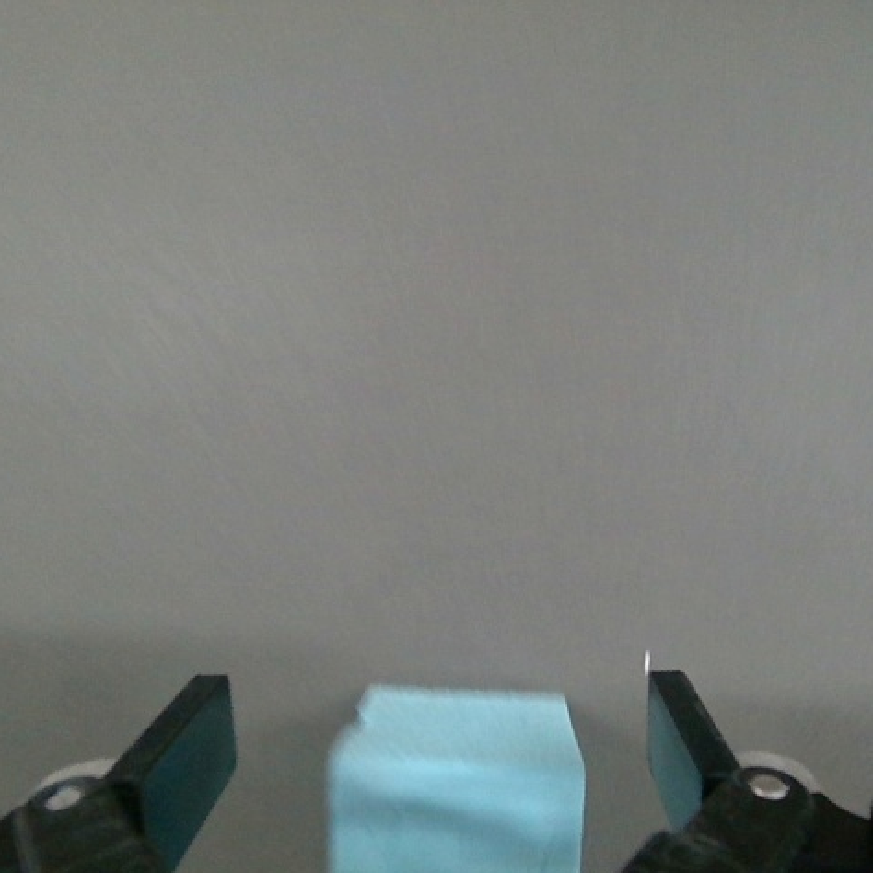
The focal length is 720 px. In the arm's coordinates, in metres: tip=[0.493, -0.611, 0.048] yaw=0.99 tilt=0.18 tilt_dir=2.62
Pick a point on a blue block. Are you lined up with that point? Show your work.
Blue block: pixel (455, 783)
Where the gripper would land: (456, 672)
Gap right in the picture ≈ 0.002 m
Gap up in the picture ≈ -0.023 m
Picture right, in the arm's axes = (cos(yaw), sin(yaw)) = (cos(0.99), sin(0.99)) = (0.549, 0.836)
Picture up, in the arm's axes = (-sin(yaw), cos(yaw)) = (-0.836, 0.549)
Move = gap right * picture right + gap up * picture up = 0.002 * (0.549, 0.836) + (-0.023) * (-0.836, 0.549) = (0.020, -0.011) m
Target = tip + move = (0.493, -0.611) + (0.020, -0.011) = (0.513, -0.622) m
Distance to move = sqrt(0.020^2 + (-0.011)^2) = 0.023 m
Lined up (within 0.02 m)? 0.023 >= 0.02, so no
